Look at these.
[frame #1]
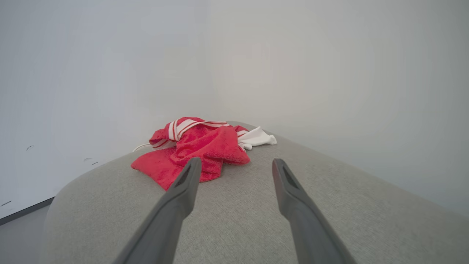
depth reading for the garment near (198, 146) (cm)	33.7
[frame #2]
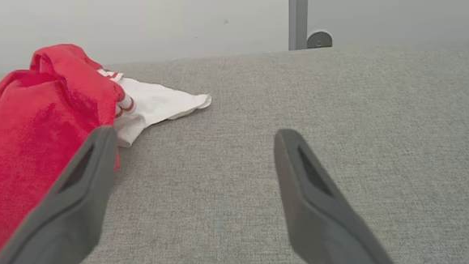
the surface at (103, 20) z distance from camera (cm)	60.3
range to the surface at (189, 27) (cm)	61.9
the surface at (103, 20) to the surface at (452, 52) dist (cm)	47.2
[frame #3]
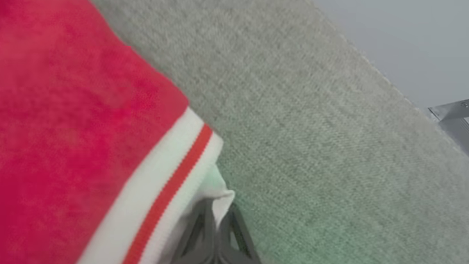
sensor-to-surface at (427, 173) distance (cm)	13.3
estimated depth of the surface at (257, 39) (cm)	11.4
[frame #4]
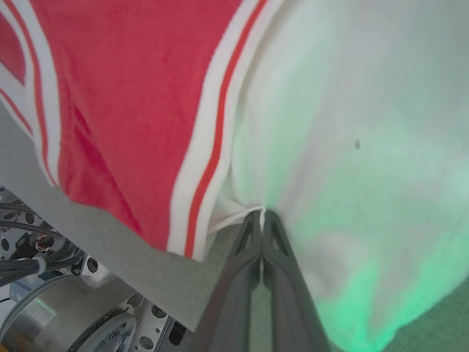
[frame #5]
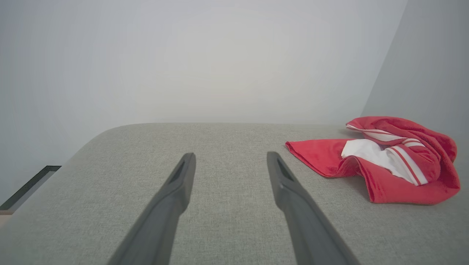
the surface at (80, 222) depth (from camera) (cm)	22.4
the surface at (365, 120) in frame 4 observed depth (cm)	7.5
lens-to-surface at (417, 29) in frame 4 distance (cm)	6.4
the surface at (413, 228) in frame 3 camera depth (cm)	12.5
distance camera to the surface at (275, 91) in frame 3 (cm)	11.3
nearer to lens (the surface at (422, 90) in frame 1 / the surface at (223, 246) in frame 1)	surface at (223, 246) in frame 1
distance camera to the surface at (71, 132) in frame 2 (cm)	25.0
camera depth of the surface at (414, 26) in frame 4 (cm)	6.4
